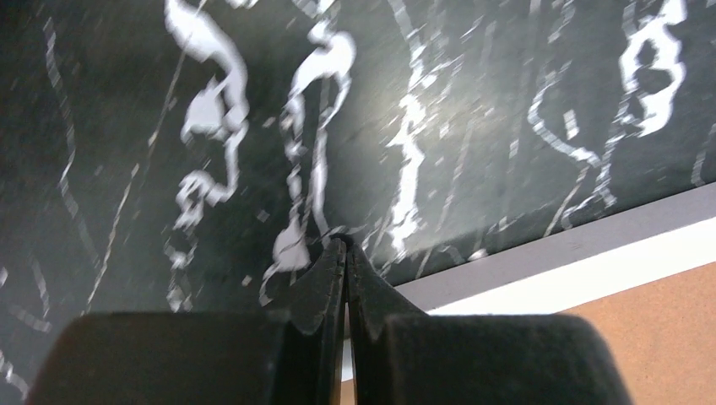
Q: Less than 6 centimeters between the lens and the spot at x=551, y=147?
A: no
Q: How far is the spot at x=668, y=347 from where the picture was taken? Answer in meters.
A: Roughly 0.167 meters.
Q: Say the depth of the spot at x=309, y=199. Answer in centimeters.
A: It's 14.5 centimeters away.
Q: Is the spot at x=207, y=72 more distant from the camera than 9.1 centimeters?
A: yes
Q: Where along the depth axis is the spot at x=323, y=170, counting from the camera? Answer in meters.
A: Approximately 0.142 meters.
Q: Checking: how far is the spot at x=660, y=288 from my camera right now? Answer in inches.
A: Approximately 6.2 inches.
